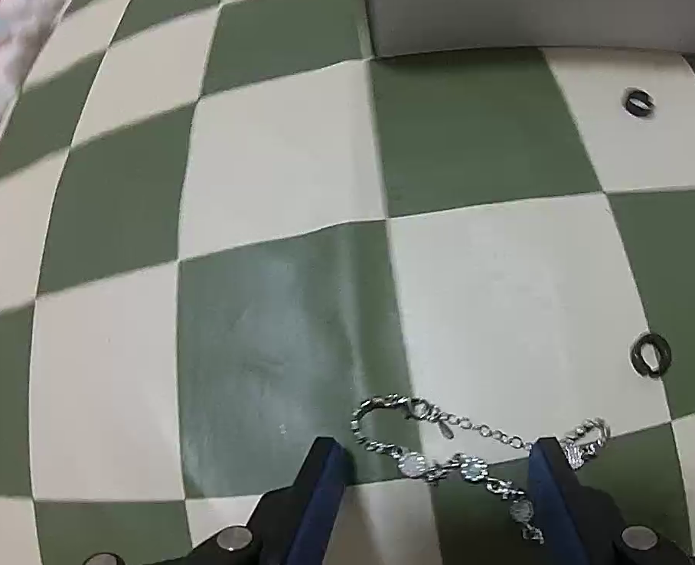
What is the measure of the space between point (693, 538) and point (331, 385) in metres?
0.122

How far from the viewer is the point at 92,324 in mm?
160

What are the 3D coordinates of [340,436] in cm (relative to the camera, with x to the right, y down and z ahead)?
(-0.3, 4.4, 12.9)

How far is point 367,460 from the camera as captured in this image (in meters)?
0.126

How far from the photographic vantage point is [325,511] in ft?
0.324

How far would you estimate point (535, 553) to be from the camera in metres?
0.107

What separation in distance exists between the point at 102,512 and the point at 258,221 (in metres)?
0.116

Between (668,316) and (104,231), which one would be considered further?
(104,231)

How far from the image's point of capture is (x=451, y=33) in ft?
0.560

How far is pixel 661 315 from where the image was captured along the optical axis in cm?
12.5

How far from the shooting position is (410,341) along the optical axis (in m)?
0.136

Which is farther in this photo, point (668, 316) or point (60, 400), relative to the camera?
point (60, 400)

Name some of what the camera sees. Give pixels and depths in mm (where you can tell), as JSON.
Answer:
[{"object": "checkered table", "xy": [294, 296], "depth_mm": 148}, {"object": "silver bracelet", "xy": [473, 471]}]

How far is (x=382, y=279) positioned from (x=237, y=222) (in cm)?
5.7

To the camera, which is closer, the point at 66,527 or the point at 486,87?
the point at 66,527

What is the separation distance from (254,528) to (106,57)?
0.874 ft

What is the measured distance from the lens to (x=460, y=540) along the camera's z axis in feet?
0.369

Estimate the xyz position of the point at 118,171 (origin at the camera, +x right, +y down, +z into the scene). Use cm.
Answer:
(-10.3, -5.0, 18.7)
